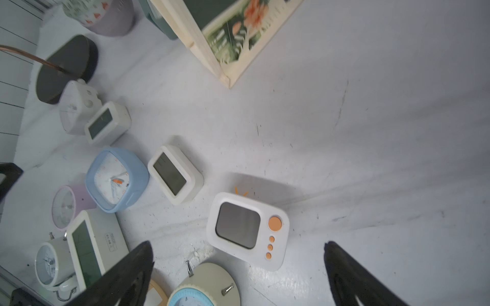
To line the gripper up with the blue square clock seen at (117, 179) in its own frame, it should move 0.209 m to the left and 0.081 m down.
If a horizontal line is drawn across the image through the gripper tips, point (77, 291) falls below it.
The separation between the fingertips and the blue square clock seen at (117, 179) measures 0.286 m.
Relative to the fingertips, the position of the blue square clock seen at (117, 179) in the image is higher.
